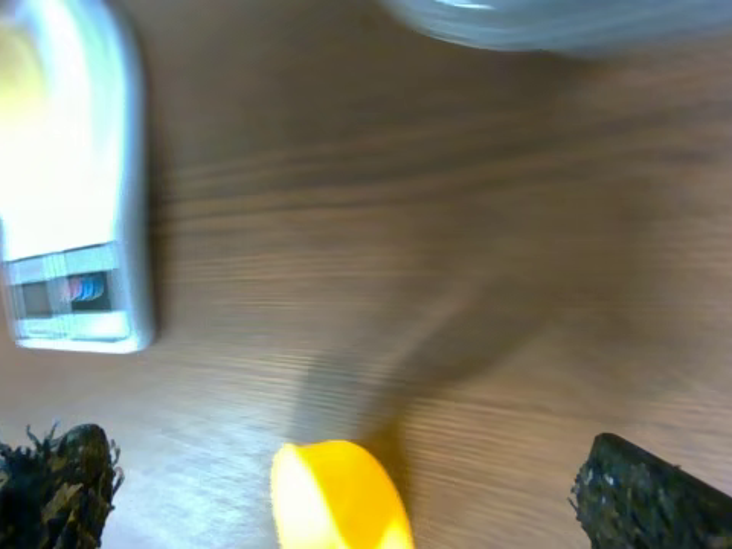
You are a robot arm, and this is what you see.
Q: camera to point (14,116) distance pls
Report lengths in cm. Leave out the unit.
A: 24.4
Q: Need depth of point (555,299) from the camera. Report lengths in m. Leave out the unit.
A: 0.157
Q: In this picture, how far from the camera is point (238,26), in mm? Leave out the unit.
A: 242
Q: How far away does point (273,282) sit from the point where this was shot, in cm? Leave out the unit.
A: 22.7
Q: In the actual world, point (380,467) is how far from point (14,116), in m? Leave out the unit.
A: 0.246
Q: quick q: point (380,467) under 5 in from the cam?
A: no
